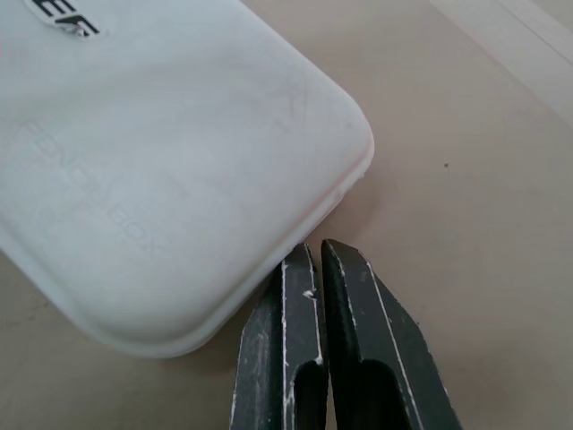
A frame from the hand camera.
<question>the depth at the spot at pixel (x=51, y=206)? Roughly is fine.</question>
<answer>7 cm</answer>
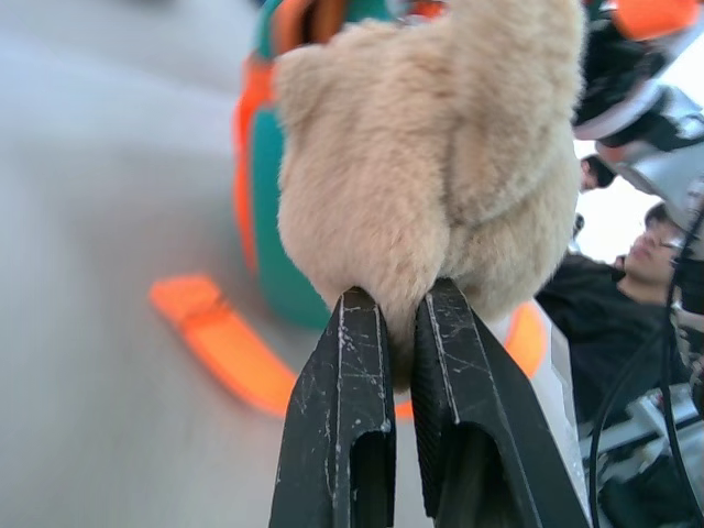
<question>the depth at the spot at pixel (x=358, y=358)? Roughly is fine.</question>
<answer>7 cm</answer>
